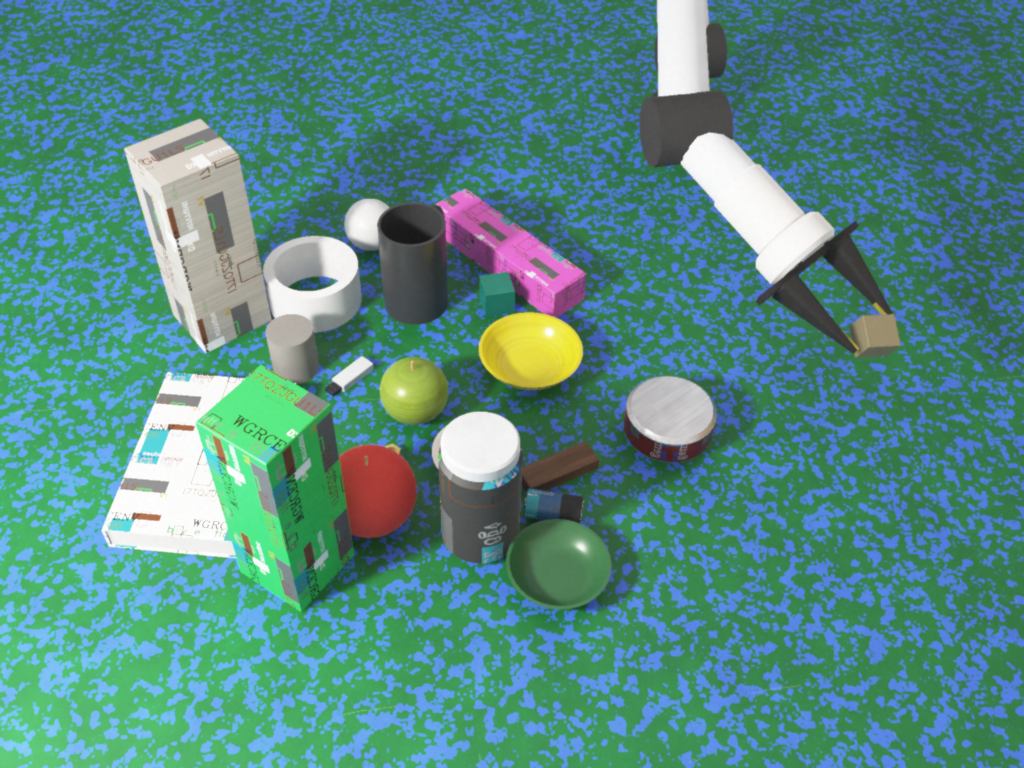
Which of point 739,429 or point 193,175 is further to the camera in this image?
point 739,429

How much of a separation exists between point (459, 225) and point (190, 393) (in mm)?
345

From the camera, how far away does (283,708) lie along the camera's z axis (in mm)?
834

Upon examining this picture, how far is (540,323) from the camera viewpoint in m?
1.098

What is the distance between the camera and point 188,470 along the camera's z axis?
0.954 m

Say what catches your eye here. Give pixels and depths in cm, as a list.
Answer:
- cylinder (293, 347): 102.2 cm

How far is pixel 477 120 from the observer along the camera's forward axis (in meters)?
1.370

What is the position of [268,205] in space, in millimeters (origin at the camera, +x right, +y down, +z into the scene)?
(-283, -208, 1246)

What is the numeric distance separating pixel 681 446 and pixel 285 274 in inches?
18.15

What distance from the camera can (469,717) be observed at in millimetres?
832

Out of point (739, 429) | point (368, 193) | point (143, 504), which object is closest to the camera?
point (143, 504)

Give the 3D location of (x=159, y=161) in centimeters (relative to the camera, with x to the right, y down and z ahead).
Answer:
(-31.3, -19.8, 95.1)

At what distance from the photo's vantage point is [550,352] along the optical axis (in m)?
1.092

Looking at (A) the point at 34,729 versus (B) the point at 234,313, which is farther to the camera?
(B) the point at 234,313

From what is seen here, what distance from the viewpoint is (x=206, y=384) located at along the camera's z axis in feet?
3.358

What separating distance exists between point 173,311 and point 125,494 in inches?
9.72

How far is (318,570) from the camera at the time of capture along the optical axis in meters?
0.883

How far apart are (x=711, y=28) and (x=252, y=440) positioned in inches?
31.93
